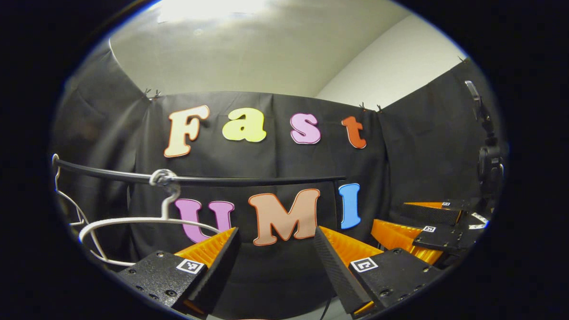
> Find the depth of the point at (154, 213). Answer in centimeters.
50.6 cm.
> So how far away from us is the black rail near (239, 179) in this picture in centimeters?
25.4 cm.
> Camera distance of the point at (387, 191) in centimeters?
74.5 cm.
